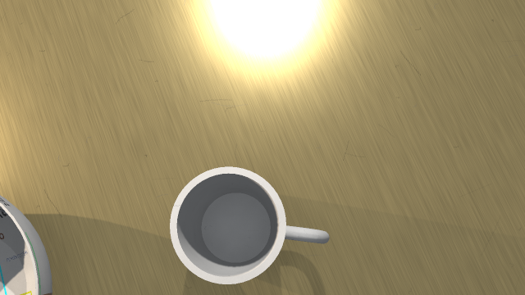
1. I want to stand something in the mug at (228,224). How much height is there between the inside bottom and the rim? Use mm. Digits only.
101
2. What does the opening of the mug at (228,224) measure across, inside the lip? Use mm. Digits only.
73
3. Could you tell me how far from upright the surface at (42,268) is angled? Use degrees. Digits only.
4
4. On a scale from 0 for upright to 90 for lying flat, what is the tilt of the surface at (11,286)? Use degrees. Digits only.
90
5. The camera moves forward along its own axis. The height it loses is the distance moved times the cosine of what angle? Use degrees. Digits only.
11
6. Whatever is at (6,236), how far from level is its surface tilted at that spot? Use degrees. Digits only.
35
